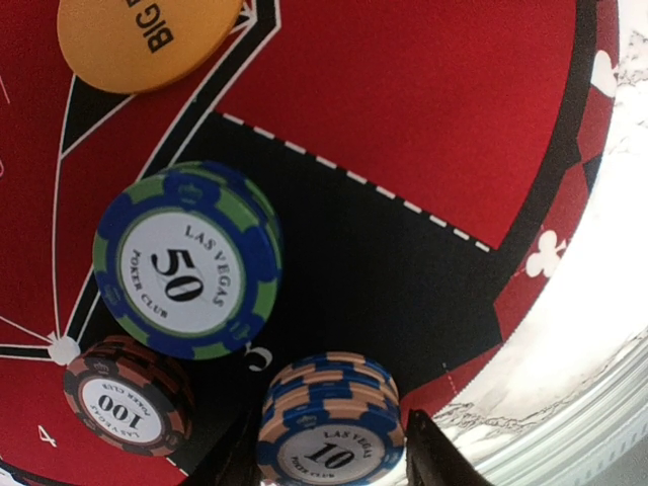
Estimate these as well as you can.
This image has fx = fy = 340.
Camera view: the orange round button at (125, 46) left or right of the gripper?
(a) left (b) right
a

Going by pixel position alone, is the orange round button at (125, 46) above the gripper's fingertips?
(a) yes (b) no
a

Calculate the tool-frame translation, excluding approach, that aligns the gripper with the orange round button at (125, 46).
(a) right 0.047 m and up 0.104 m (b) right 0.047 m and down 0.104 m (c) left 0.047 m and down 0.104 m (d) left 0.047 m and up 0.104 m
d

